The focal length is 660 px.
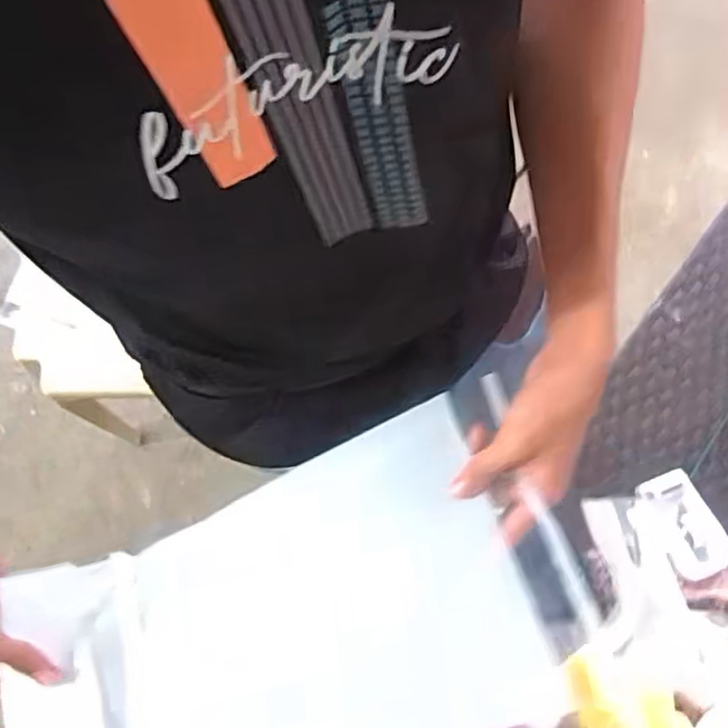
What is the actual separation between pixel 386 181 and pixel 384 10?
81 mm

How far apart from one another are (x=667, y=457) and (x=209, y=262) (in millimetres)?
507

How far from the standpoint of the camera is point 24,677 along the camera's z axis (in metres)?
0.528

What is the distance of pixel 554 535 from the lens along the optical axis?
43.0 centimetres

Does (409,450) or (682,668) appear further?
(409,450)

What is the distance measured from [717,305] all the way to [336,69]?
1.915 ft

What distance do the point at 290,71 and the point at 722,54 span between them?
1.914 meters

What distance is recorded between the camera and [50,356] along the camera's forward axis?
46.61 inches

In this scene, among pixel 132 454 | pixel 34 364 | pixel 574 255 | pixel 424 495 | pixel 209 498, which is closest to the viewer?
pixel 574 255

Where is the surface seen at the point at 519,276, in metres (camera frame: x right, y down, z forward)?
(0.128, -0.070, 0.533)

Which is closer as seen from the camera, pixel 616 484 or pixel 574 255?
pixel 574 255

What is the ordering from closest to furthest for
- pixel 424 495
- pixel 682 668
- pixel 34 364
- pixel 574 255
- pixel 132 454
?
1. pixel 574 255
2. pixel 682 668
3. pixel 424 495
4. pixel 34 364
5. pixel 132 454

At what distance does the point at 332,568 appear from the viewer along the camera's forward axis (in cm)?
62.7

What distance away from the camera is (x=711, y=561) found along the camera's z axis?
0.598 metres

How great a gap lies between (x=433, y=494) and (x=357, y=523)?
81 mm

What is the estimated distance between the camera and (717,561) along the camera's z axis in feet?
1.954

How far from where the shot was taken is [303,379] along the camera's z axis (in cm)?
41.0

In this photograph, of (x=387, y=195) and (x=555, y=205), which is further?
(x=555, y=205)

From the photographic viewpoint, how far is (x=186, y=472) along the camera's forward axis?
145.8 centimetres

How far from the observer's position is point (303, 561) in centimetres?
62.4

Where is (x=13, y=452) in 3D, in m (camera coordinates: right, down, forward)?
(-0.759, 0.204, 1.547)

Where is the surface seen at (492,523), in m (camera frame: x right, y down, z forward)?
(0.130, 0.162, 0.636)

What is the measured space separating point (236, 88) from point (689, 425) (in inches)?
22.89
